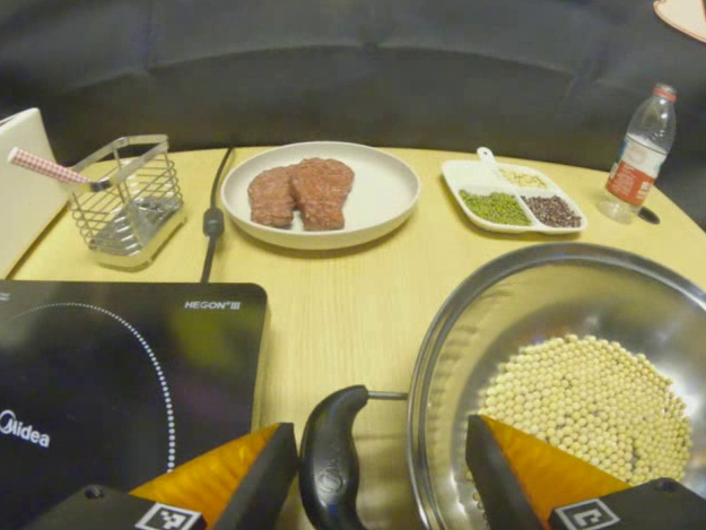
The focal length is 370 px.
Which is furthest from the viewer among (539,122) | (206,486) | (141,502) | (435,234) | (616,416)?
(539,122)

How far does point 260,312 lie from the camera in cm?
20.6

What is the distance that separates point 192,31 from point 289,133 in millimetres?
250

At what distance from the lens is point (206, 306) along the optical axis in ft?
0.68

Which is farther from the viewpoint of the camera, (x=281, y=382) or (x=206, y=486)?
(x=281, y=382)

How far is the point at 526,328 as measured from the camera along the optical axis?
0.746 feet

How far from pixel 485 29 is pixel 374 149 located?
10.70 inches

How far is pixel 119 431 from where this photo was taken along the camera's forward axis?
136 mm

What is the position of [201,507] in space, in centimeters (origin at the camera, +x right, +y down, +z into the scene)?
(-4.7, 8.2, 7.8)

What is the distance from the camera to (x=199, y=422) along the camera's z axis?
0.15m

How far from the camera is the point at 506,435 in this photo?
0.12m

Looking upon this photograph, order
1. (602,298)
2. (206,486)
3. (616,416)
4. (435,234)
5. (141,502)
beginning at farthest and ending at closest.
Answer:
(435,234)
(602,298)
(616,416)
(206,486)
(141,502)

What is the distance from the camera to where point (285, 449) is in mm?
127

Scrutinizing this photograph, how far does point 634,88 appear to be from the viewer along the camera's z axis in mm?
389

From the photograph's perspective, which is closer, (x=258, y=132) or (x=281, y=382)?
(x=281, y=382)

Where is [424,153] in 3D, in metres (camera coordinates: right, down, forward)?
(0.108, -0.196, 0.525)

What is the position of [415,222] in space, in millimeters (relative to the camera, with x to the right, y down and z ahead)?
(65, -52, 376)

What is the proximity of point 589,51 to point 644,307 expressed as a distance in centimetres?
46.1

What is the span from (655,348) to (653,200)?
0.43 meters

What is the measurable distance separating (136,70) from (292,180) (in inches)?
14.12

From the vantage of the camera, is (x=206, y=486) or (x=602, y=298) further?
(x=602, y=298)

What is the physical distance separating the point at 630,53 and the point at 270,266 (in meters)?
0.64

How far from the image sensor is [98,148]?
1.612 feet
